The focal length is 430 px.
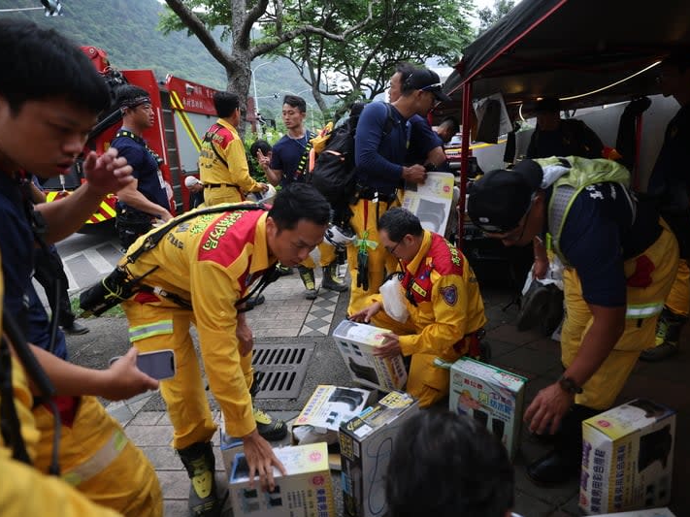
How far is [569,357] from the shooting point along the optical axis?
232 centimetres

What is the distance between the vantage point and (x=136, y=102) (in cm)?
358

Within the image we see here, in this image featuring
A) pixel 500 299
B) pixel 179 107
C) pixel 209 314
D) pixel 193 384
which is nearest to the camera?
pixel 209 314

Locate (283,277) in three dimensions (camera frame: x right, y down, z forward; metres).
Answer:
(-0.80, 0.26, 5.77)

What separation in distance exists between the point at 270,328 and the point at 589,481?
3010mm

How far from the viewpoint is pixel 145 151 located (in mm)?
3675

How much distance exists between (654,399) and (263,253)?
2.65m

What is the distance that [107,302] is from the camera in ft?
6.76

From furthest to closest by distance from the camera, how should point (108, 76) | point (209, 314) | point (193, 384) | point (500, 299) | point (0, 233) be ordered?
point (108, 76) > point (500, 299) > point (193, 384) > point (209, 314) > point (0, 233)

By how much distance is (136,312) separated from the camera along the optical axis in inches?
81.9

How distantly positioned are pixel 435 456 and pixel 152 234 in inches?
64.2

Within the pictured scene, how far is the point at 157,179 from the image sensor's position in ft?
12.5

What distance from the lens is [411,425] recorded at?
109cm

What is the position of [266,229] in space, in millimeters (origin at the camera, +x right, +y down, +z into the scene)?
(-339, -126, 1894)

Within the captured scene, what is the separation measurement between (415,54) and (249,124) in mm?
7916

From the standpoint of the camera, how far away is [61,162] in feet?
3.50

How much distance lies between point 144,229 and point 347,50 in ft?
52.3

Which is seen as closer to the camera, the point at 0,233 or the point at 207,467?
the point at 0,233

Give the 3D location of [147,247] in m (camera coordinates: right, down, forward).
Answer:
(-0.90, -0.05, 2.01)

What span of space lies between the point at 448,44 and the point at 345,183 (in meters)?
15.7

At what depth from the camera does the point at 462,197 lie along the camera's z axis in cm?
363

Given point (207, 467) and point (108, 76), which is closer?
point (207, 467)

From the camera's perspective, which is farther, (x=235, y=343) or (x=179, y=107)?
(x=179, y=107)
